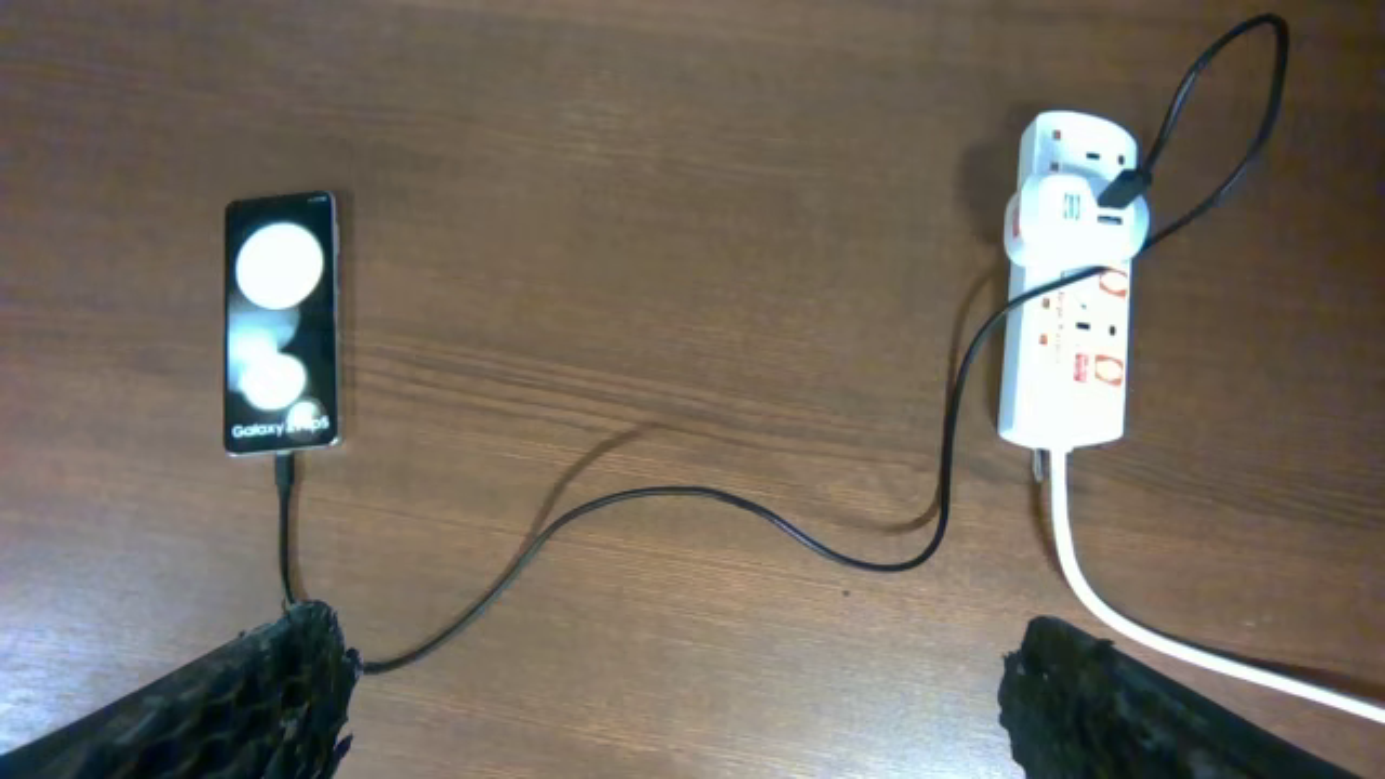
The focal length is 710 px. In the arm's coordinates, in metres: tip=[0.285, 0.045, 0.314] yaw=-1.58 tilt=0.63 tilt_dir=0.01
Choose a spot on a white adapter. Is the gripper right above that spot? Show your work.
White adapter: pixel (1070, 236)
Going straight down, the gripper lands at: (692, 559)
Error right in the image ~ 0.206 m
Error up in the image ~ 0.178 m
Image right, in the arm's axes = (cos(yaw), sin(yaw)) = (cos(-1.58), sin(-1.58)) = (-0.009, -1.000)
Image up, in the arm's axes = (-sin(yaw), cos(yaw)) = (1.000, -0.009)
Move = error right * image right + error up * image up = 0.206 * (-0.009, -1.000) + 0.178 * (1.000, -0.009) = (0.176, -0.208) m
New position = tip + move = (0.285, 0.045) + (0.176, -0.208) = (0.461, -0.163) m
Length of the move = sqrt(0.176**2 + (-0.208)**2) = 0.272 m
Lined up (within 0.02 m)? 0.272 >= 0.02, so no
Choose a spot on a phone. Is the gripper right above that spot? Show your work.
Phone: pixel (282, 377)
Going straight down, the gripper lands at: (692, 559)
Error right in the image ~ -0.256 m
Error up in the image ~ 0.106 m
Image right, in the arm's axes = (cos(yaw), sin(yaw)) = (cos(-1.58), sin(-1.58)) = (-0.009, -1.000)
Image up, in the arm's axes = (-sin(yaw), cos(yaw)) = (1.000, -0.009)
Move = error right * image right + error up * image up = -0.256 * (-0.009, -1.000) + 0.106 * (1.000, -0.009) = (0.108, 0.255) m
New position = tip + move = (0.285, 0.045) + (0.108, 0.255) = (0.393, 0.300) m
Length of the move = sqrt(0.108**2 + 0.255**2) = 0.277 m
Lined up (within 0.02 m)? 0.277 >= 0.02, so no
